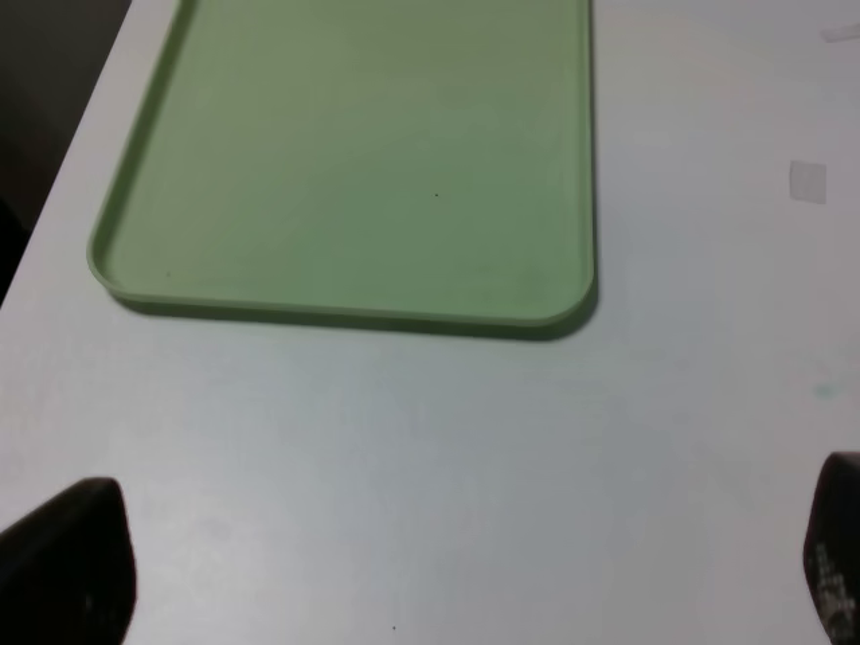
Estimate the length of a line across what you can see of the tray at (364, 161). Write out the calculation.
True size: about 27.3 cm
Opposite edges: (118, 169), (593, 169)
Apparent size = 593 - 118 = 475 px
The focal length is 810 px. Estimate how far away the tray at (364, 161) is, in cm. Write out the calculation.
Depth = focal length * true size / apparent size = 810 * 27.3 / 475 = 46.6 cm
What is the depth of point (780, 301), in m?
0.427
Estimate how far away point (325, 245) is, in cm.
44.9
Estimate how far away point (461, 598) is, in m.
0.350
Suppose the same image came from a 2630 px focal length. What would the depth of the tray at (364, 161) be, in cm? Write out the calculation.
Depth = focal length * true size / apparent size = 2630 * 27.3 / 475 = 151.2 cm
